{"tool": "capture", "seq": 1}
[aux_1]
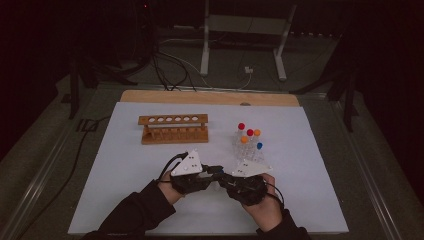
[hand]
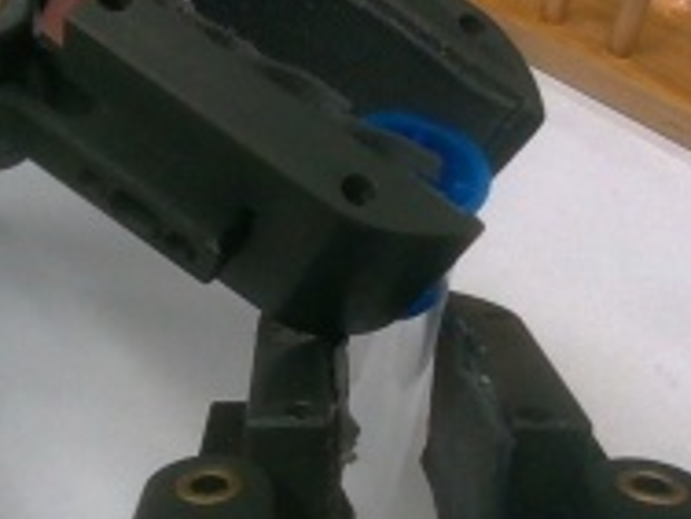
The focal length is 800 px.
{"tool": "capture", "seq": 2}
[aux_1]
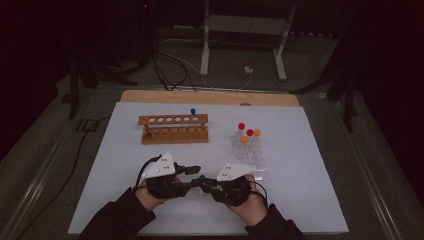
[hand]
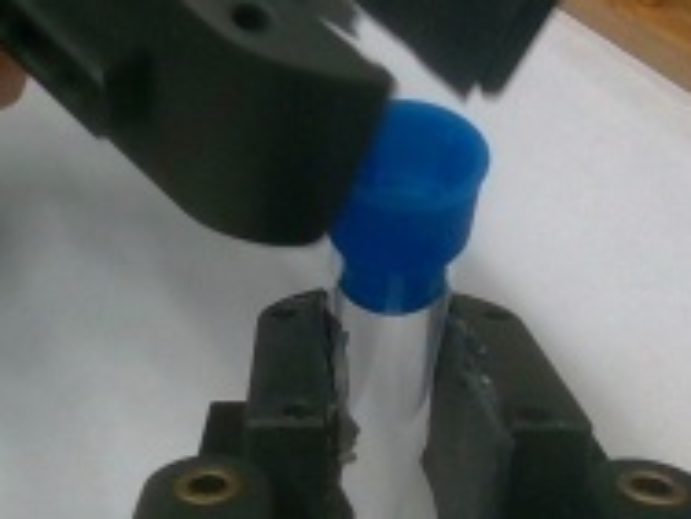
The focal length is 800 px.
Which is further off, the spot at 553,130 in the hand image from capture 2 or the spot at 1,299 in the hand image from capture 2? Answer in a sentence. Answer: In terms of distance to the camera, between the spot at 553,130 in the hand image from capture 2 and the spot at 1,299 in the hand image from capture 2 the larger belongs to the spot at 553,130 in the hand image from capture 2.
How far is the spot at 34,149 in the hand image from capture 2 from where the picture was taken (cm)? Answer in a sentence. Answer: Seen from the camera, the spot at 34,149 in the hand image from capture 2 lies at a depth of 30.4 centimeters.
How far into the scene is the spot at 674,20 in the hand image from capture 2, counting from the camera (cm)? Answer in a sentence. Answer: In camera coordinates, the spot at 674,20 in the hand image from capture 2 has a depth of 31.3 centimeters.
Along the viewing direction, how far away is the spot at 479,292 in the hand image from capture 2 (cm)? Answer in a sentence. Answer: The distance from the camera to the spot at 479,292 in the hand image from capture 2 comes out to 25.1 centimeters.
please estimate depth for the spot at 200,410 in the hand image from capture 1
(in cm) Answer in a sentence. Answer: The depth of the spot at 200,410 in the hand image from capture 1 is 23.0 centimeters.
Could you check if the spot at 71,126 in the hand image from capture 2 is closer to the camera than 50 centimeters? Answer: Yes.
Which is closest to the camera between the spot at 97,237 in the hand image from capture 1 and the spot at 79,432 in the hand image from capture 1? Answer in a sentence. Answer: Of the spot at 97,237 in the hand image from capture 1 and the spot at 79,432 in the hand image from capture 1, the shallower in depth is the spot at 79,432 in the hand image from capture 1.
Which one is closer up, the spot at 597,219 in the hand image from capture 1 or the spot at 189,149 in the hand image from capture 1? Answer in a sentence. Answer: The nearer to the camera, of the spot at 597,219 in the hand image from capture 1 and the spot at 189,149 in the hand image from capture 1, is the spot at 189,149 in the hand image from capture 1.
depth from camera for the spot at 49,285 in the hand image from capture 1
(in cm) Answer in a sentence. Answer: The camera is separated from the spot at 49,285 in the hand image from capture 1 by 25.7 centimeters.
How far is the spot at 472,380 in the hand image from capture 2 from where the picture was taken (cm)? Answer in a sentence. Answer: Measured from the camera, the spot at 472,380 in the hand image from capture 2 is 8.2 centimeters away.
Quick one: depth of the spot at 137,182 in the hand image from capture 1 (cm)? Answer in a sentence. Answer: The depth of the spot at 137,182 in the hand image from capture 1 is 8.7 centimeters.
